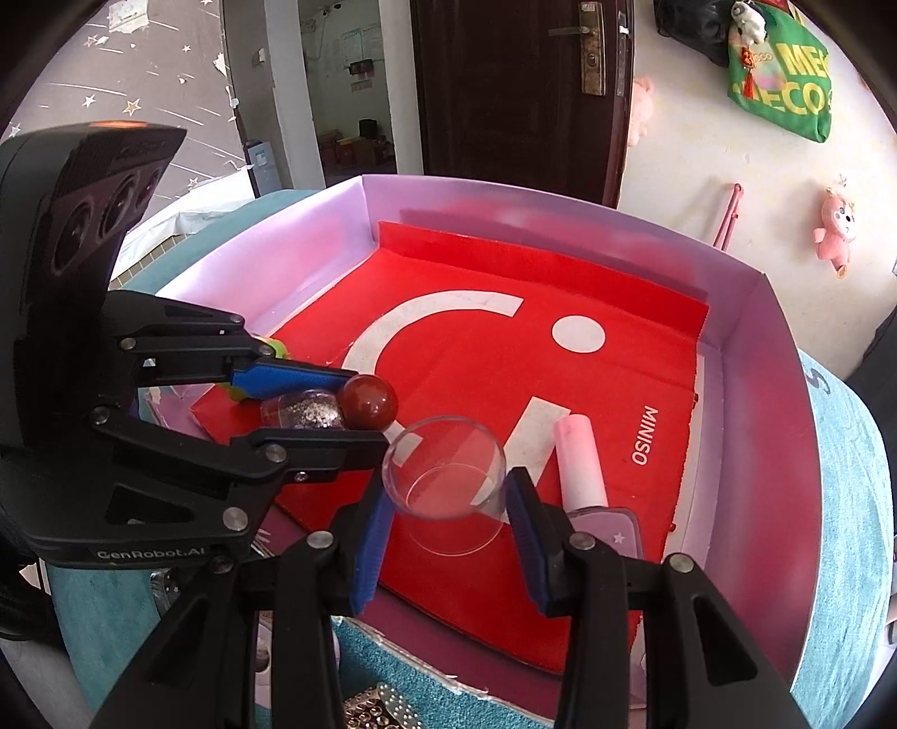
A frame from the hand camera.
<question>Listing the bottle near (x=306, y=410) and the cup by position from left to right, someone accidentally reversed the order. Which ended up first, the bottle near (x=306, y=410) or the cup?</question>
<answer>the cup</answer>
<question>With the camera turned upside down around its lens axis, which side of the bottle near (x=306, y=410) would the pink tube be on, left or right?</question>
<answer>left</answer>
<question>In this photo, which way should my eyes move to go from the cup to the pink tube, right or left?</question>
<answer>right</answer>
